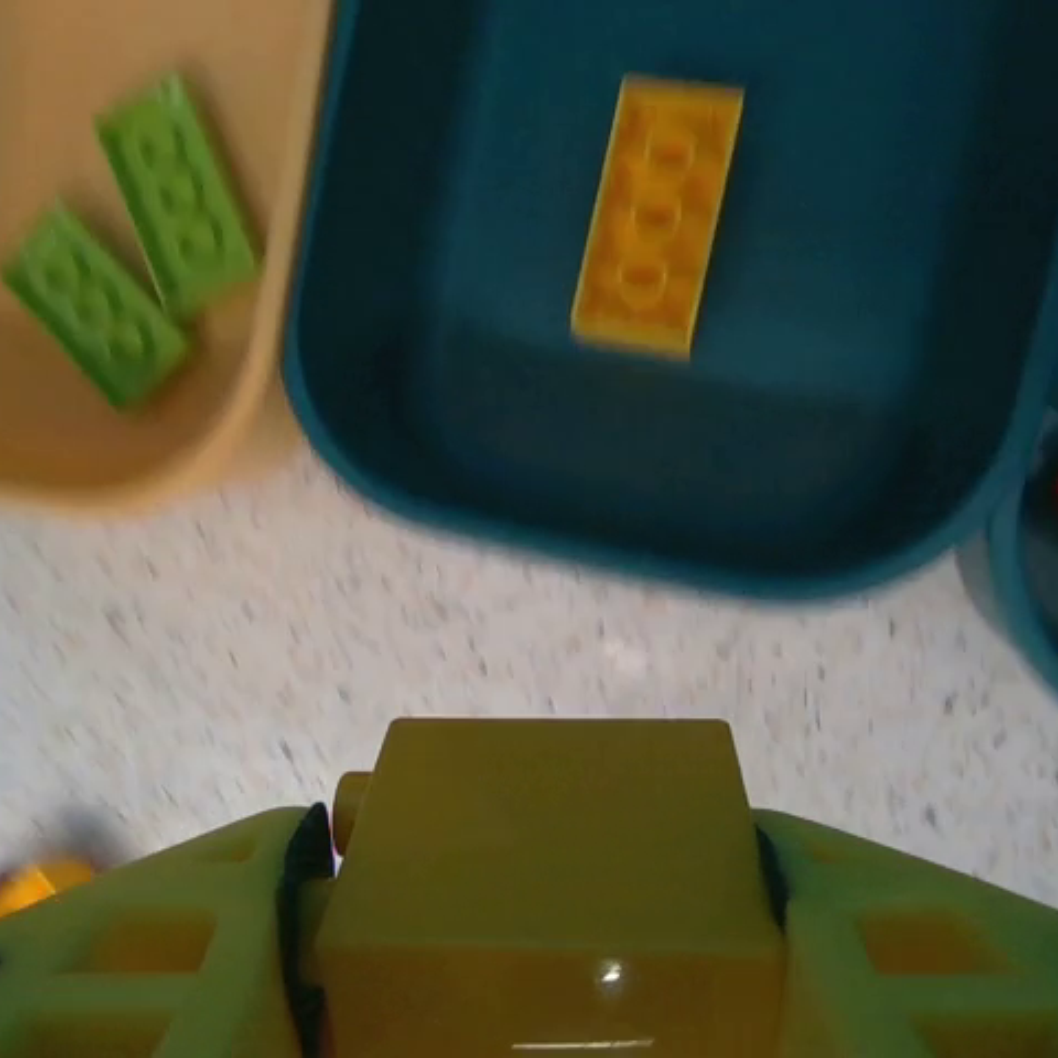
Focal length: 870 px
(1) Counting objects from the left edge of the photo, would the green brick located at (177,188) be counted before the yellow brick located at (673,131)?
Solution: yes
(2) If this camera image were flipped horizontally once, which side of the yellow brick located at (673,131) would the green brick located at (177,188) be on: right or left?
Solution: right
